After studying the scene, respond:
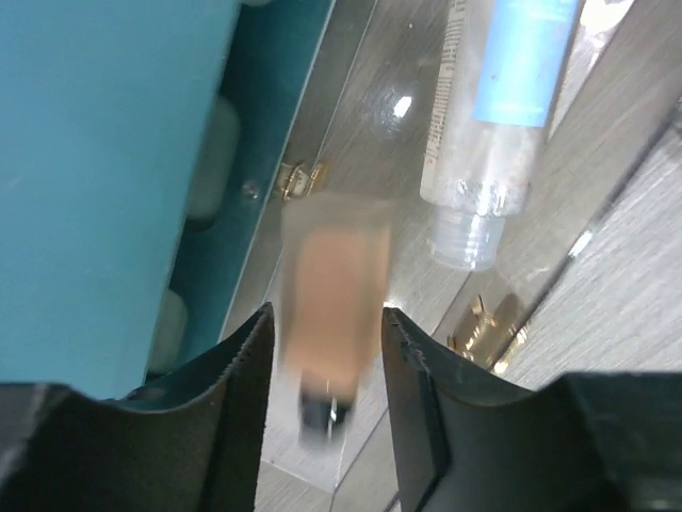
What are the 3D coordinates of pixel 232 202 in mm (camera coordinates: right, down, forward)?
(-54, -28, 206)

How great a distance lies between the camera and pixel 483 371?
3.43 inches

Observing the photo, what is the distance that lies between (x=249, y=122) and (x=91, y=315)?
0.10m

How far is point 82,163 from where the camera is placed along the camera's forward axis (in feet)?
0.43

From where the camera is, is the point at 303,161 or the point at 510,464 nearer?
the point at 510,464

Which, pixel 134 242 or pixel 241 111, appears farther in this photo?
pixel 241 111

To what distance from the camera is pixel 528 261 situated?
269mm

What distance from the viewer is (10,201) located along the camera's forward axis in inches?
5.61

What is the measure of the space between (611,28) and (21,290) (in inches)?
11.79

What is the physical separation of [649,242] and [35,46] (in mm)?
307

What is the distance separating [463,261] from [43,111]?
14.8 cm

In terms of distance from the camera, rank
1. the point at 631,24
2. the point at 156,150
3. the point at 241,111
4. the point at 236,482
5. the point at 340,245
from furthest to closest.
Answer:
the point at 631,24 → the point at 241,111 → the point at 340,245 → the point at 156,150 → the point at 236,482

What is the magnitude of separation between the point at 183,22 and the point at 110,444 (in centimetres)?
10.5

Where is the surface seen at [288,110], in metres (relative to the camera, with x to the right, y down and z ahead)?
(-0.024, -0.065, 0.185)

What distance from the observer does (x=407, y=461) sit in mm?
103

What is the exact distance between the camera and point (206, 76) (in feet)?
0.37

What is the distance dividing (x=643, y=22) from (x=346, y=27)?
0.510 feet

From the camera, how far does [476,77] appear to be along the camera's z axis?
129mm

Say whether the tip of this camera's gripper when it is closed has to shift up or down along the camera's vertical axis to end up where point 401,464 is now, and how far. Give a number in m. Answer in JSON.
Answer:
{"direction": "down", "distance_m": 0.037}

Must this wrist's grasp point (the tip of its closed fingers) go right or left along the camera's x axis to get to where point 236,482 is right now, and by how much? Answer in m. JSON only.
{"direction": "left", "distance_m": 0.019}

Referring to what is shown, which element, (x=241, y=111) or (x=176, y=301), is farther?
(x=176, y=301)

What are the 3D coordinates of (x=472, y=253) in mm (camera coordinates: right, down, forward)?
(49, -2, 155)

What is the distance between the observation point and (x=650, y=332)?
0.877 feet

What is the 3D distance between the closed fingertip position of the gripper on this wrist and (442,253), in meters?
0.05

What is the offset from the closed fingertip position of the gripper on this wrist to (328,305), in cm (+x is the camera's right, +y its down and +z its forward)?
(-0.2, -0.1, 0.7)

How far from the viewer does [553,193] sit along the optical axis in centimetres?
25.1

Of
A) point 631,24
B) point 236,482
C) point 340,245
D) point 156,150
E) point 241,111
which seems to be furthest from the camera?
point 631,24
